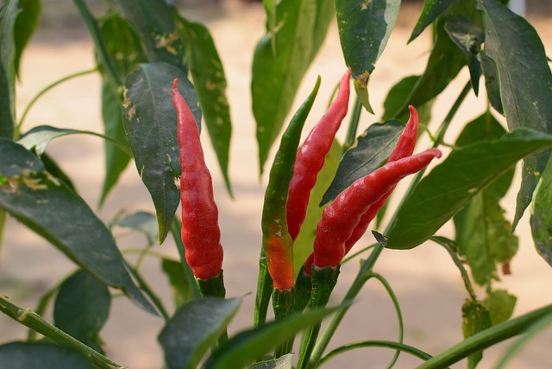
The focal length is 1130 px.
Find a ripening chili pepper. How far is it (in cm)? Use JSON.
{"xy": [197, 197], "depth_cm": 39.7}
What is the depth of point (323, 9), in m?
0.55
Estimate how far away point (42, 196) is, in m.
0.36
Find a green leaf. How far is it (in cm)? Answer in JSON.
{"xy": [156, 134], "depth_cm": 41.1}
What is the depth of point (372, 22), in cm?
39.2
